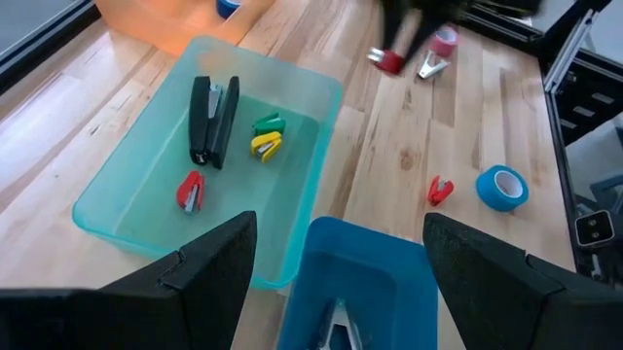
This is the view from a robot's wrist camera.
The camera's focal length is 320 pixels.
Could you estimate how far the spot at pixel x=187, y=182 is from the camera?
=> ~0.333 m
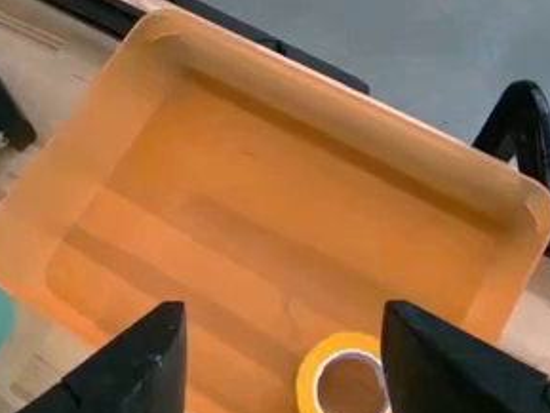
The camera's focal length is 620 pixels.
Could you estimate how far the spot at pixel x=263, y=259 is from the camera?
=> ~0.377 m
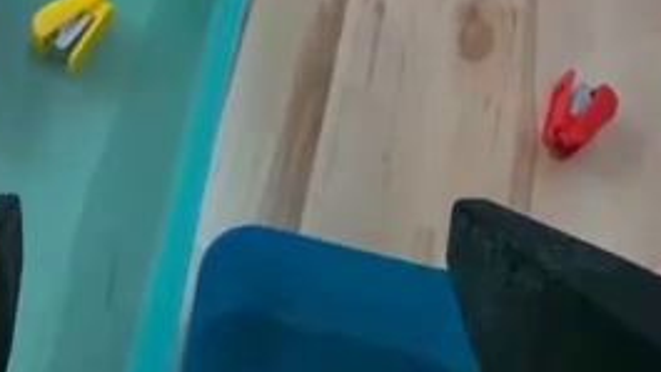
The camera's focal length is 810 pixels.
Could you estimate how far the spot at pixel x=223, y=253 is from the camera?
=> ~0.277 m
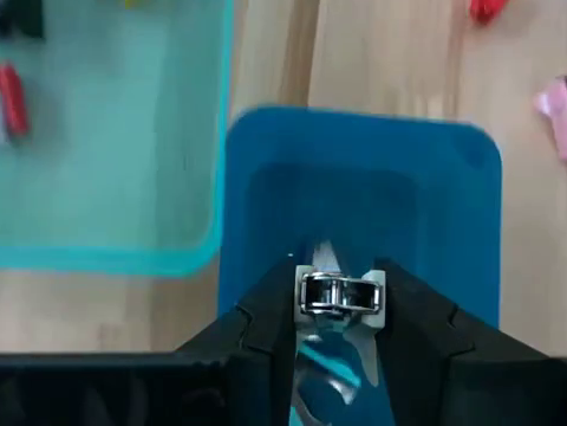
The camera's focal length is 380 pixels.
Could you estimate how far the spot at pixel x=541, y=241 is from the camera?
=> ~0.250 m
